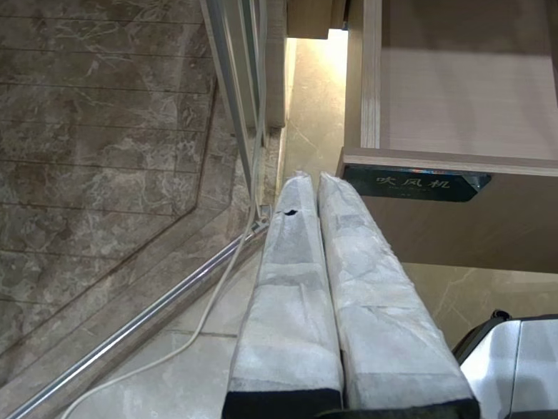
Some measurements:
Operator: Let me know the depth of the point at (0, 219).
Robot: 67.1 cm
Operator: Out of the point at (275, 30) and the point at (251, 251), which is closer in?
Robot: the point at (275, 30)
Operator: Along the viewing direction, how far away is the point at (491, 202)?
Robot: 31.3 cm
Operator: Report the depth value at the point at (53, 124).
Robot: 73.5 cm
Operator: How far is the point at (316, 131) from me, looking through this camera?
Robot: 75.5 cm
Operator: depth from camera for the point at (204, 382)
Robot: 61.3 cm
